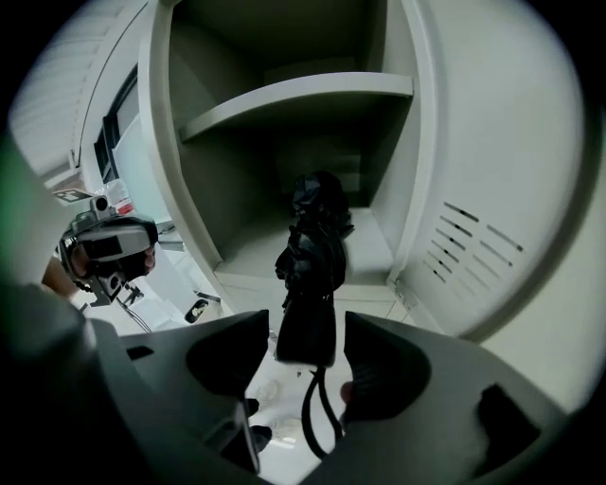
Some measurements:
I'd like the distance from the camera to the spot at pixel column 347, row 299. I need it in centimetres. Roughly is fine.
17

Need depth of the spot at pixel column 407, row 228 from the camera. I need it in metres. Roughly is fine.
0.10

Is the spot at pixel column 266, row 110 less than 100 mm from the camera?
No

